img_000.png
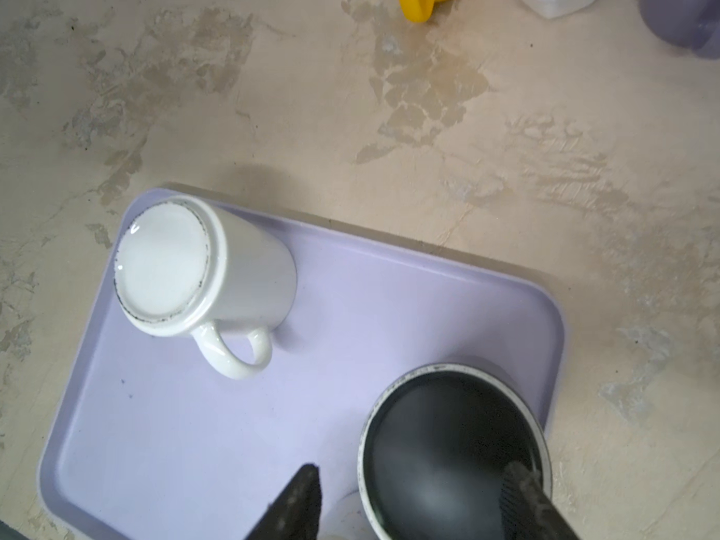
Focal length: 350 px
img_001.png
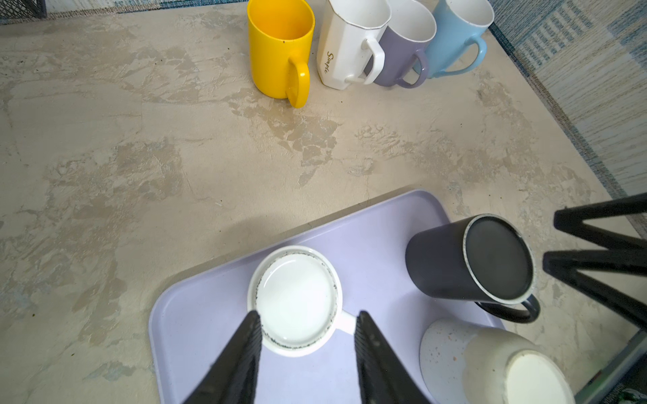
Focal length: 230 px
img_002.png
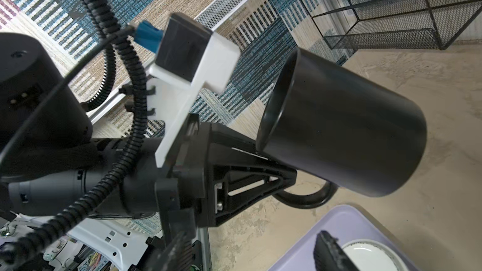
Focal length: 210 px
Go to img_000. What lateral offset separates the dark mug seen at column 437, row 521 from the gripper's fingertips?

right: 0.012 m

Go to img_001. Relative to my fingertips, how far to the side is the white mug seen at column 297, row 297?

left: 0.009 m

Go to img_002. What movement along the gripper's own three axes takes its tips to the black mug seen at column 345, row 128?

right: 0.060 m, up: 0.026 m and forward: 0.055 m

